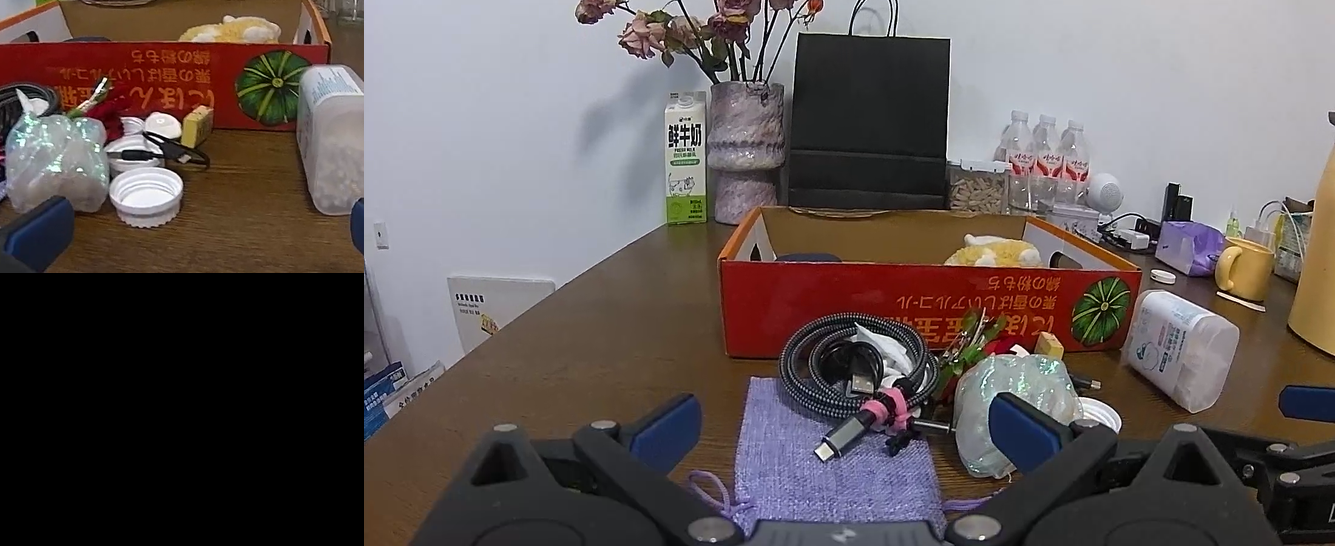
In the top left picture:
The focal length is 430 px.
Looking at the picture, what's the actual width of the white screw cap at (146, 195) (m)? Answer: 0.041 m
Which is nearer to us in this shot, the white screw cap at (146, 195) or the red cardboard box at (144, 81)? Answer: The white screw cap
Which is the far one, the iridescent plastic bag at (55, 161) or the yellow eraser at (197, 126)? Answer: The yellow eraser
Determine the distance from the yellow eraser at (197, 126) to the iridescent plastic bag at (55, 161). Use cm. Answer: 11.5 cm
